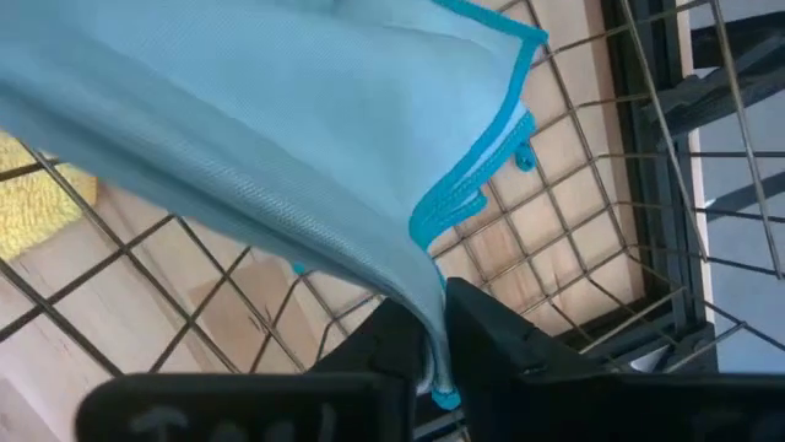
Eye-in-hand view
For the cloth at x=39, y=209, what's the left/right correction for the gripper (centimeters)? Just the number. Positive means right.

-15.3

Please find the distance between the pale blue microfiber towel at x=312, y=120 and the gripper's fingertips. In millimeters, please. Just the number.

74

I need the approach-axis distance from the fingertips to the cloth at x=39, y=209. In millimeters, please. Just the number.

54

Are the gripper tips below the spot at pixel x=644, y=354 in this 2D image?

no

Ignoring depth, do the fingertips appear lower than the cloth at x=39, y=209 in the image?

yes

